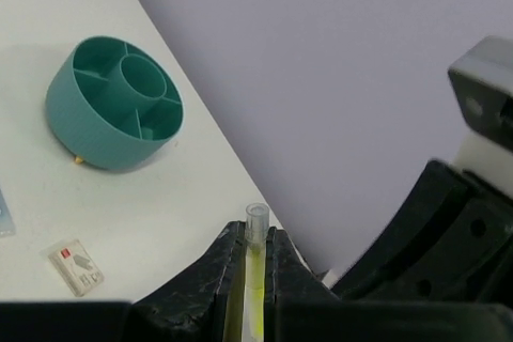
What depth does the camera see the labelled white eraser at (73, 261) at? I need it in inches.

17.2 inches

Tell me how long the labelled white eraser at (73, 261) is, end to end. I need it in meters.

0.055 meters

